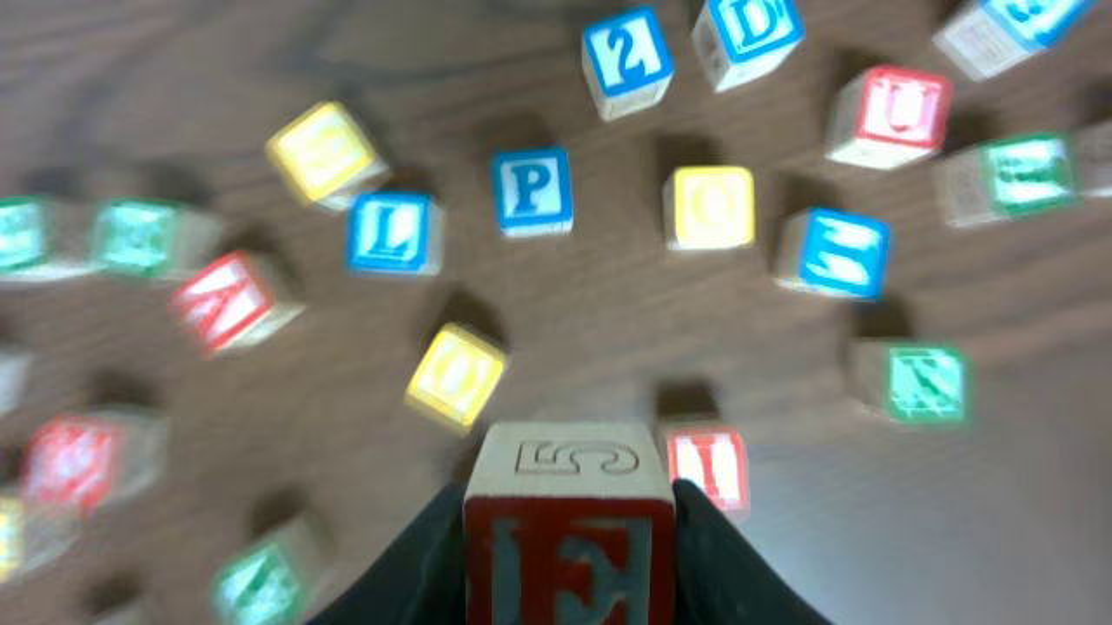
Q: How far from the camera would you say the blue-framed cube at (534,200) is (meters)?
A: Estimated at 0.224m.
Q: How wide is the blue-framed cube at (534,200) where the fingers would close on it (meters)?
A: My estimate is 0.030m.
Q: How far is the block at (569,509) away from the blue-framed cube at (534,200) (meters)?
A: I get 0.166m.
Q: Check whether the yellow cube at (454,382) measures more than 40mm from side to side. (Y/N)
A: N
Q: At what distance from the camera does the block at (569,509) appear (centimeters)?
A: I'd say 7.4cm.
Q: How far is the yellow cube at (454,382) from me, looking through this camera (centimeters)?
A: 22.6cm from the camera.
